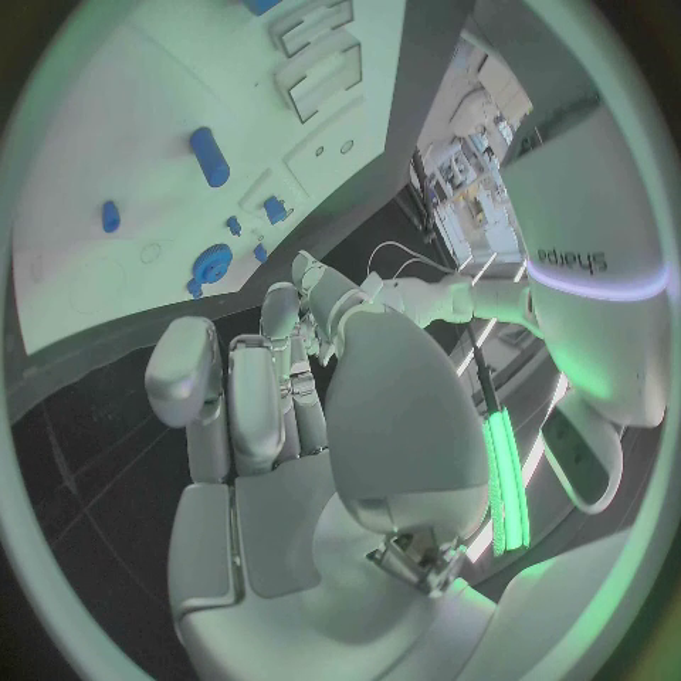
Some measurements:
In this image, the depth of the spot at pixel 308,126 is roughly 155 mm.
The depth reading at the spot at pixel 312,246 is 536 mm.
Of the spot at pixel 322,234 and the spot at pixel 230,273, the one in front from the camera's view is the spot at pixel 230,273.
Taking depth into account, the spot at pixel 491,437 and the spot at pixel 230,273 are 822 mm apart.
